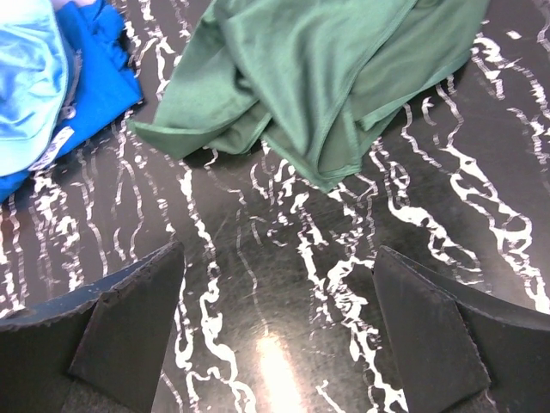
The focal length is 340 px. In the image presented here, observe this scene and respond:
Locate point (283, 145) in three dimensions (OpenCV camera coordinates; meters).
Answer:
(0.005, -0.066, 0.347)

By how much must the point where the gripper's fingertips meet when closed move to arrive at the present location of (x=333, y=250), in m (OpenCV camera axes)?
(0.053, 0.018, 0.162)

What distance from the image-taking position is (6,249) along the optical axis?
46.9cm

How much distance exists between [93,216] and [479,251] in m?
0.427

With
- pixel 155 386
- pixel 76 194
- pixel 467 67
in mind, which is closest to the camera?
pixel 155 386

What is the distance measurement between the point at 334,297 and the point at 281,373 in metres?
0.086

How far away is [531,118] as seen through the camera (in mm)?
275

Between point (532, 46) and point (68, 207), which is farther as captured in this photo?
point (68, 207)

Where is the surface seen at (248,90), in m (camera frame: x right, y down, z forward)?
(-0.031, -0.123, 0.347)

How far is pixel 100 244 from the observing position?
411mm

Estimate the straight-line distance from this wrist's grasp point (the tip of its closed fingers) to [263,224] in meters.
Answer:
0.192

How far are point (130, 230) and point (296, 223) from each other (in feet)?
0.680

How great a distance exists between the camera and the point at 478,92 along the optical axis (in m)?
0.293

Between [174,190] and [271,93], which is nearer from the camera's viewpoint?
[271,93]

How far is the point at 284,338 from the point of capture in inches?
12.27

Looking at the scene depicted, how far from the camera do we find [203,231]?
1.192 ft

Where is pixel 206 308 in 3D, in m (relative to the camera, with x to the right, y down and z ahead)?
(-0.074, 0.101, 0.345)

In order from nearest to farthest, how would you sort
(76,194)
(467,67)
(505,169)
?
(505,169) < (467,67) < (76,194)

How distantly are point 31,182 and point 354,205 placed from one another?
18.03 inches

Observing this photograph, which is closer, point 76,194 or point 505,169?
point 505,169

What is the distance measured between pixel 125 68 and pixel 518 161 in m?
0.460

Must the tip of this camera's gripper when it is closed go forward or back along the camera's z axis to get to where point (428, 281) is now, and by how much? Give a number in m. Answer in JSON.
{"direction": "back", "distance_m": 0.049}

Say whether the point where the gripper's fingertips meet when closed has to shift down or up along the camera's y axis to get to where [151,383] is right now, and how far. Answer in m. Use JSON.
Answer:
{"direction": "down", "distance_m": 0.040}

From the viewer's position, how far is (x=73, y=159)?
0.457 metres

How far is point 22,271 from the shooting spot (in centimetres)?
45.0

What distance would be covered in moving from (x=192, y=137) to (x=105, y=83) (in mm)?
189

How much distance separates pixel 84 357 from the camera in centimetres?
7.5
